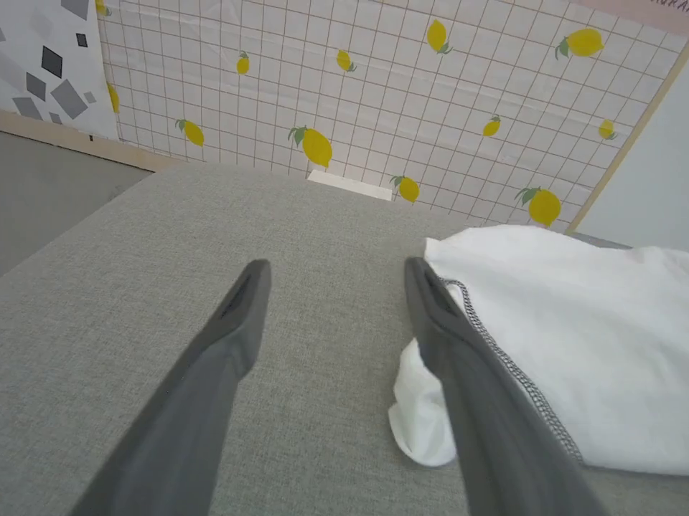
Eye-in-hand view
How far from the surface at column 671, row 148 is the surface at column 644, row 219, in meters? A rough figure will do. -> 0.22 meters
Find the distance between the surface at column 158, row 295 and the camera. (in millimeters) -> 246 millimeters
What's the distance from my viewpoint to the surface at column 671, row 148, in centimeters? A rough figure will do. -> 96 centimeters
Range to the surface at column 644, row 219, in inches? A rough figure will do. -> 43 inches
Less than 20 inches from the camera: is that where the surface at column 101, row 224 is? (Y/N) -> Y
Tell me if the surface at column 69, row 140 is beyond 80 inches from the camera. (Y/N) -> N
